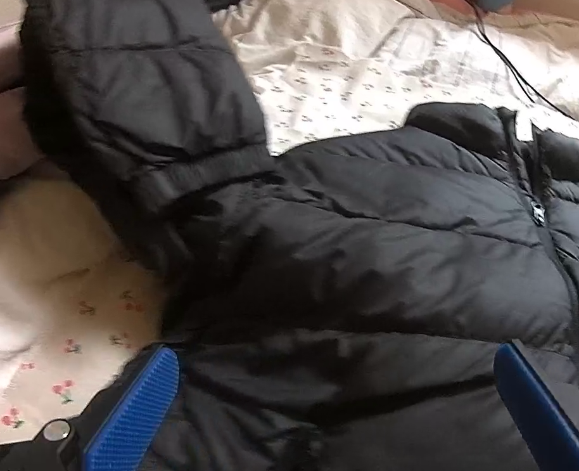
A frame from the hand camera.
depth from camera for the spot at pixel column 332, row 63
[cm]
54.3 cm.

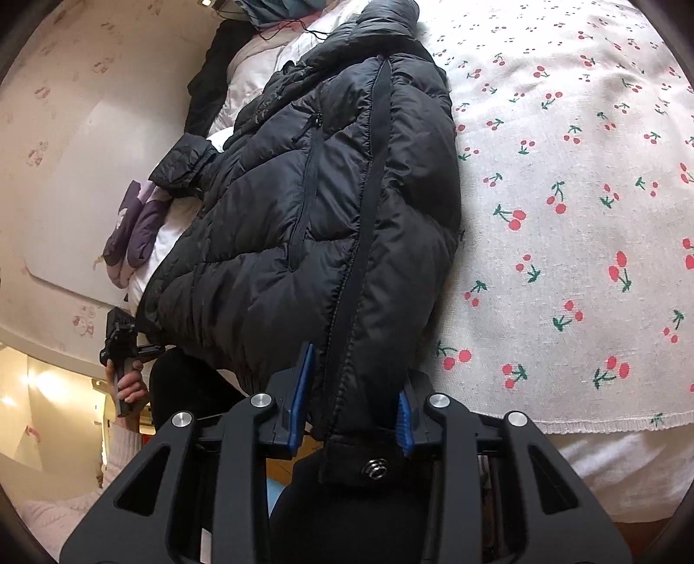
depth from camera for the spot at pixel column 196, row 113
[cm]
78.8 cm.

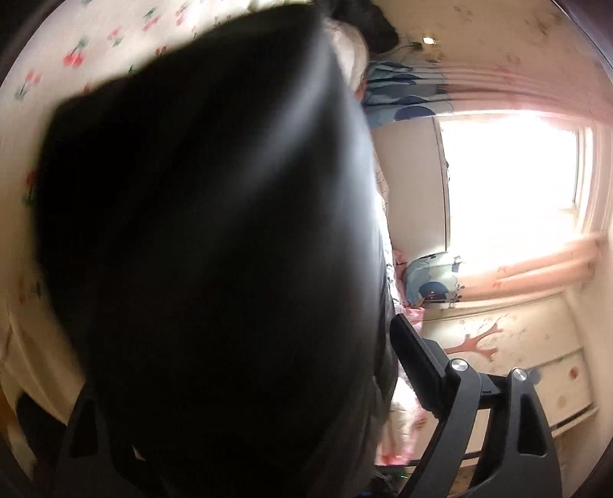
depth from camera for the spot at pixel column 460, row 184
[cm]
115.0 cm.

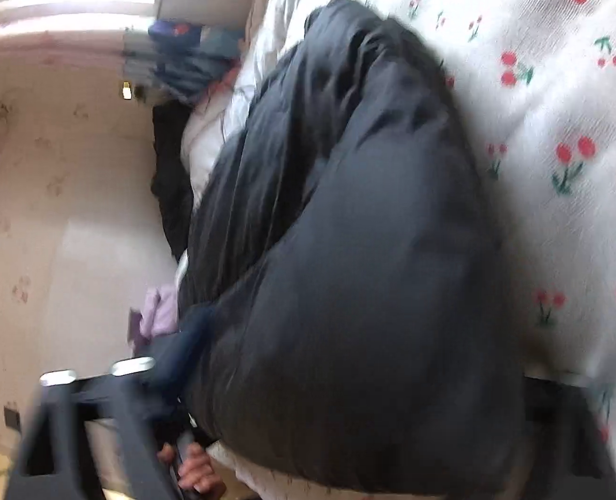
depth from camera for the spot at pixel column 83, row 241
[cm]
97.7 cm.

